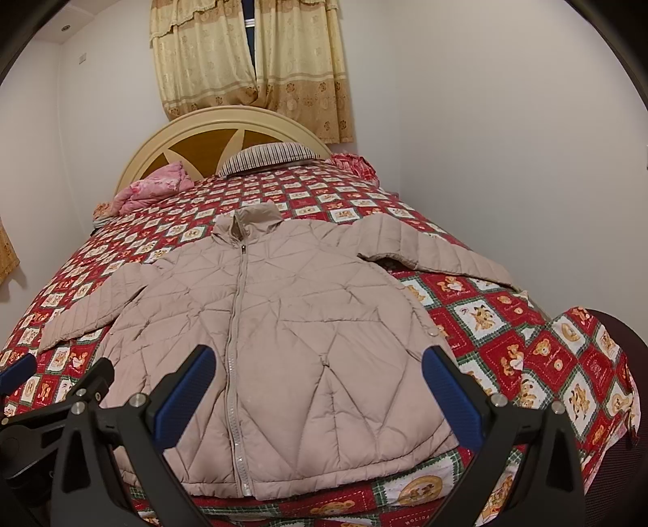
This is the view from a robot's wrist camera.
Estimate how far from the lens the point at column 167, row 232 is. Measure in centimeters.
Roughly 77.1 cm.

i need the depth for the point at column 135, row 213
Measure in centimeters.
Approximately 110.9 cm.

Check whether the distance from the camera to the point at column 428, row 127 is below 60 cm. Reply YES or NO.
NO

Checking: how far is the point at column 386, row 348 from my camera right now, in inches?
About 10.5 in.

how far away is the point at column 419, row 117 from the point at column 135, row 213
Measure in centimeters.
Roughly 200.9 cm.

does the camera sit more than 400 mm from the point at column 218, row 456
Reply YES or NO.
NO

